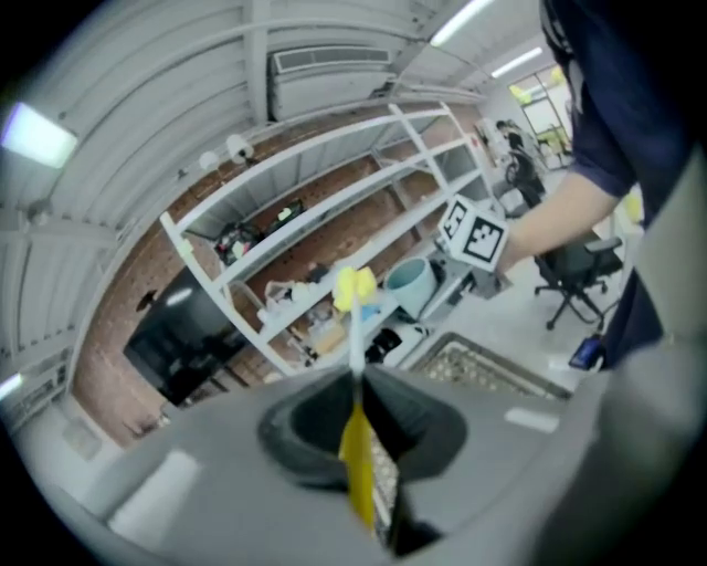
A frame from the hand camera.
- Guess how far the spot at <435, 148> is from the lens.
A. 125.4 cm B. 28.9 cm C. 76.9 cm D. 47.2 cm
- A.
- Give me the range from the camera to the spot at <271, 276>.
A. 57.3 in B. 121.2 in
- A.
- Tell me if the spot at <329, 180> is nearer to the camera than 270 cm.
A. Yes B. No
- A.
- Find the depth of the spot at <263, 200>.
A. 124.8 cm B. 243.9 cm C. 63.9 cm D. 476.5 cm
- A.
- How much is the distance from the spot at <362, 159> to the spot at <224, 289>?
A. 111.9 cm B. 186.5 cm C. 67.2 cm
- B.
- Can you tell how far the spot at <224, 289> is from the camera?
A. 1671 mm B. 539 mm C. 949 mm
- C.
